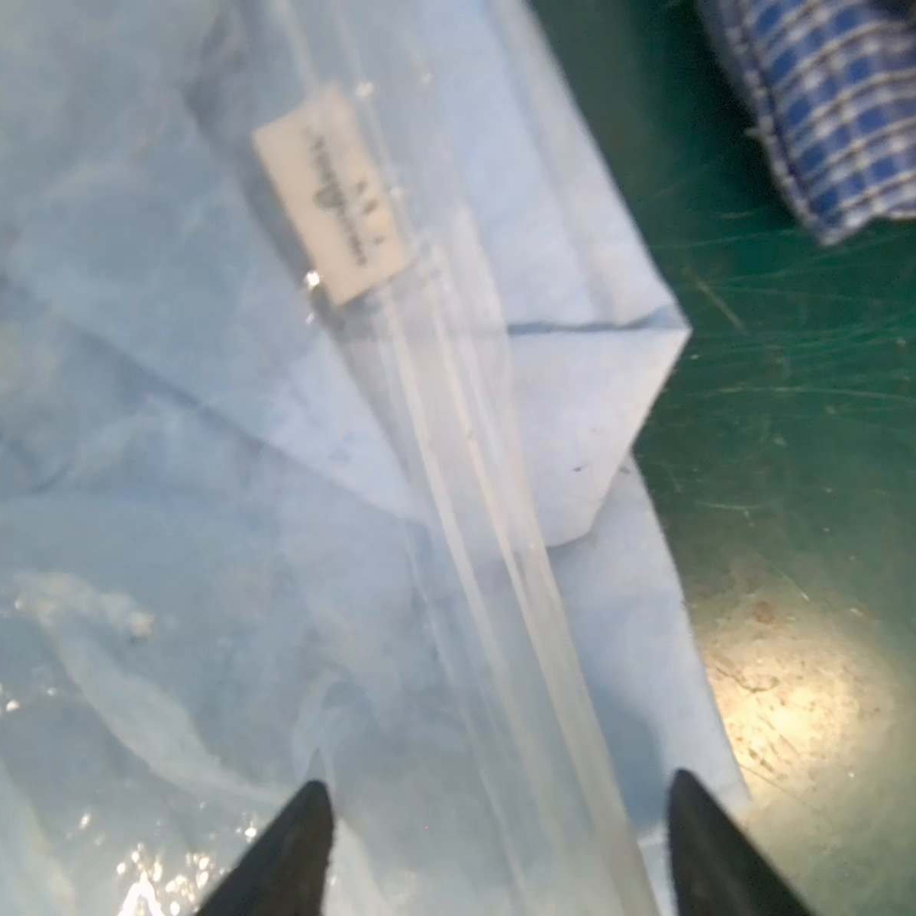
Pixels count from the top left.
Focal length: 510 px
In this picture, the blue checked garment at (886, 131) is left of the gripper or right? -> right
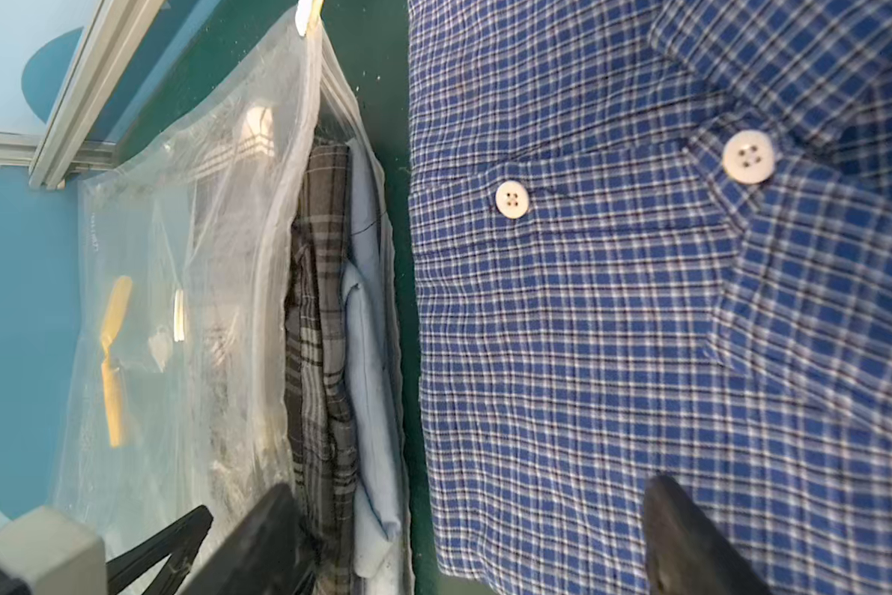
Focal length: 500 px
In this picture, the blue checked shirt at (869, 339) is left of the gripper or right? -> right
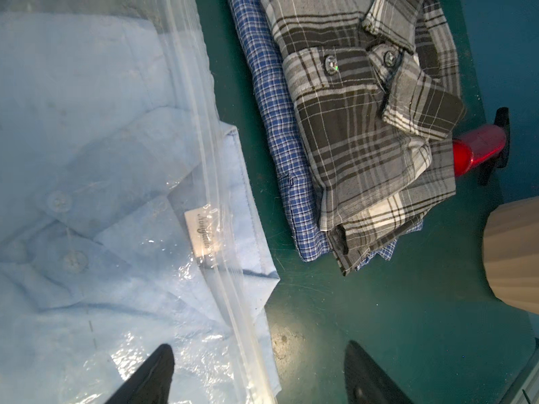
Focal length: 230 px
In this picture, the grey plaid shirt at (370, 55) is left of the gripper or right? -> right
